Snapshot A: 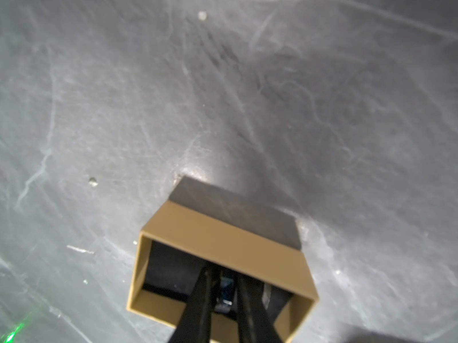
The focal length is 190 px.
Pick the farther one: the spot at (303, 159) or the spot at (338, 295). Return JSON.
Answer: {"result": "spot at (338, 295)"}
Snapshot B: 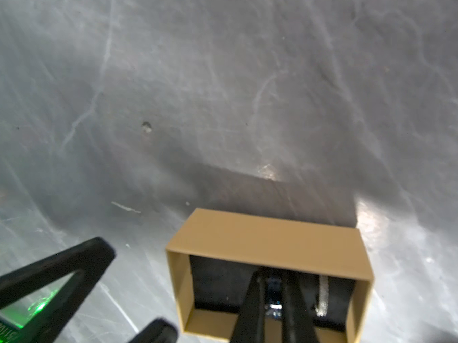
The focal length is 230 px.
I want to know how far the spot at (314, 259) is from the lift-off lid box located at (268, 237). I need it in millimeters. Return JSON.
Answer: {"result_mm": 20}
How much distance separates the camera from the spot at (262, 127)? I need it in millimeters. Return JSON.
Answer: {"result_mm": 94}
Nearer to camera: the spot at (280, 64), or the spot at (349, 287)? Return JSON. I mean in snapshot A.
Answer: {"result": "spot at (280, 64)"}
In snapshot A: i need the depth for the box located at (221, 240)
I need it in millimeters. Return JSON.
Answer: {"result_mm": 91}
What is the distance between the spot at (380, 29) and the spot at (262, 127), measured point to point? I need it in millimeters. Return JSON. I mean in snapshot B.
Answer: {"result_mm": 52}
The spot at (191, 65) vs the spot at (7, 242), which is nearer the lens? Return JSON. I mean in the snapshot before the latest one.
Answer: {"result": "spot at (191, 65)"}
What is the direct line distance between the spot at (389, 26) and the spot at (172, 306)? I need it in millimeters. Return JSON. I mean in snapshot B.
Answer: {"result_mm": 185}
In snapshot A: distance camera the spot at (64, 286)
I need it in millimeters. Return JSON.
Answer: {"result_mm": 137}
